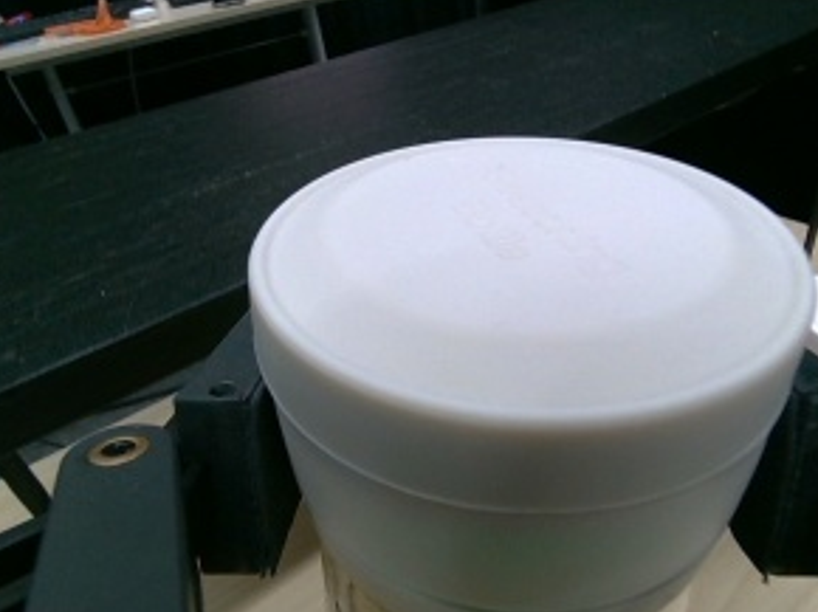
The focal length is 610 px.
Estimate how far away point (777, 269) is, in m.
0.07
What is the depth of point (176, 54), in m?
1.71
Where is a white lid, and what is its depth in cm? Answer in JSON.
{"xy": [531, 297], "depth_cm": 6.3}
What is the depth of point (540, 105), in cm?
24.5
